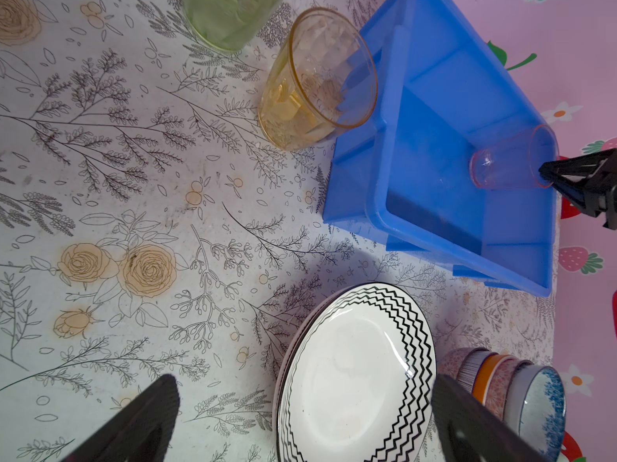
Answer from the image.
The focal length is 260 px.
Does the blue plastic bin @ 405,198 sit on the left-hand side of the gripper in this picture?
No.
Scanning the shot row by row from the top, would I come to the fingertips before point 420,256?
No.
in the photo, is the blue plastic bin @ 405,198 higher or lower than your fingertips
Higher.
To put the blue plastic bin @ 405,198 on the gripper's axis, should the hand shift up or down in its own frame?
down
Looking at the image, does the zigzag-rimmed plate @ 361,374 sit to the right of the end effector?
Yes.
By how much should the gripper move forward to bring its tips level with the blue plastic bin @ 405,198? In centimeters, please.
28.7
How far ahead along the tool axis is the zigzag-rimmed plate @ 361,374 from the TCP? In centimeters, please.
13.9
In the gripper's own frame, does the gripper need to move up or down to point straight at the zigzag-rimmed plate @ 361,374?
down
